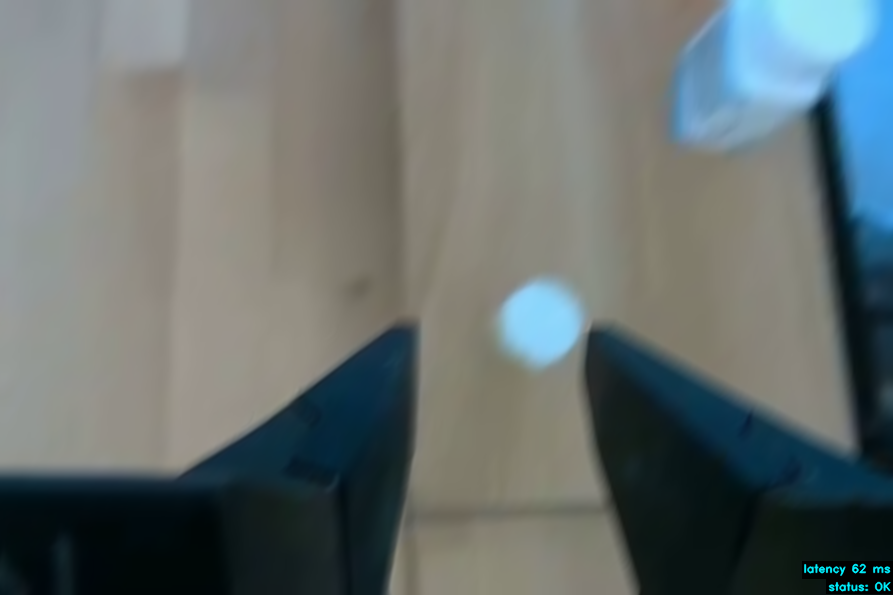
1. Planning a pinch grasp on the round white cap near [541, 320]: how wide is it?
3.1cm.
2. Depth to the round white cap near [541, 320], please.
22.7cm.
